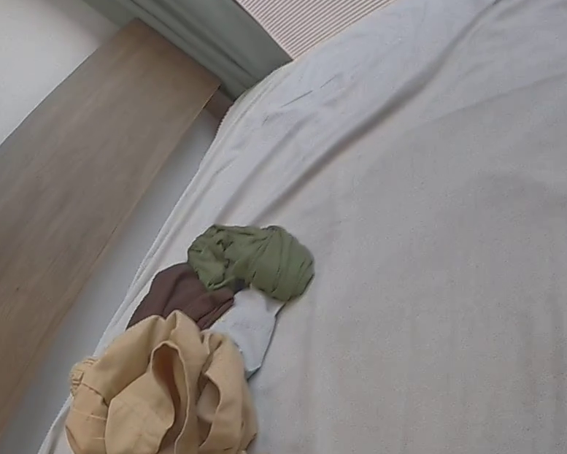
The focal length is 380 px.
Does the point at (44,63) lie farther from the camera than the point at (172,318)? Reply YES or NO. YES
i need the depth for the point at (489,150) around 39.3 cm
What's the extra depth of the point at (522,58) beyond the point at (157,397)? around 13.1 cm
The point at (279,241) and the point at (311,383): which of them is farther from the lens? the point at (279,241)
